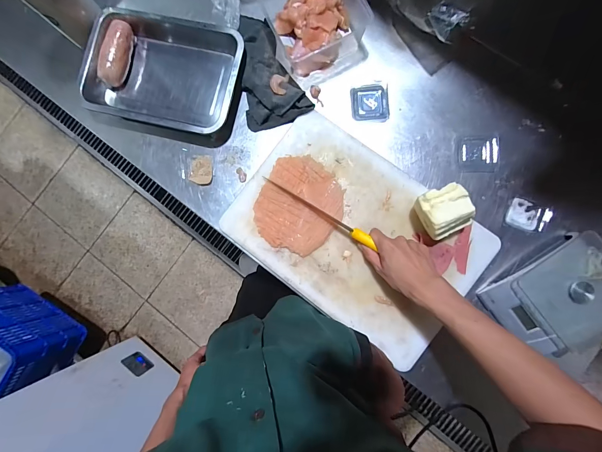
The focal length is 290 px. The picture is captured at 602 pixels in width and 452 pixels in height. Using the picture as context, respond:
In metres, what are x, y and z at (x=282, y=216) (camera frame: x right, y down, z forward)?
(-0.035, -0.019, 0.547)

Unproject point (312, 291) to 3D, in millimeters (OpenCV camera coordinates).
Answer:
(23, 123, 541)

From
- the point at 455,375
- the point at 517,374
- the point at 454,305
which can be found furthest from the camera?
the point at 455,375

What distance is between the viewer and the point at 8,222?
1.59m

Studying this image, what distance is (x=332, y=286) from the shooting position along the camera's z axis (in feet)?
1.77

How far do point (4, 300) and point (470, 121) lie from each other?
5.761ft

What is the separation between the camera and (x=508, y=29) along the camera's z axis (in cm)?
79.0

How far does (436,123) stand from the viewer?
1.801 feet

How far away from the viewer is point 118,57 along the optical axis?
23.13 inches

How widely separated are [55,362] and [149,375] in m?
0.36

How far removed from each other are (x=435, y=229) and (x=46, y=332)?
1475 mm

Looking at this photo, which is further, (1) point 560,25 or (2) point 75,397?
(2) point 75,397

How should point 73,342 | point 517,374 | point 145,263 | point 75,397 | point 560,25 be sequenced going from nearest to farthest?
point 517,374 → point 560,25 → point 75,397 → point 73,342 → point 145,263

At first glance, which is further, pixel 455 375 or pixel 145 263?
pixel 145 263

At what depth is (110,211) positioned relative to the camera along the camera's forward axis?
4.980 feet

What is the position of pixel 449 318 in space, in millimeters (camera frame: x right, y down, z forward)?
(198, 123, 381)

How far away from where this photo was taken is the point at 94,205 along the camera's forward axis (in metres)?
1.53

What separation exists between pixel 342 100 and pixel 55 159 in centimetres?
175.5

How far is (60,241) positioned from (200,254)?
78.2cm

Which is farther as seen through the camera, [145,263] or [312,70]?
[145,263]

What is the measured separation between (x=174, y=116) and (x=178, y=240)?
3.246 feet

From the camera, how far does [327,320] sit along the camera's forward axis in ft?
1.65

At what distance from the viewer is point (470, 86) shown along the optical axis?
553 mm
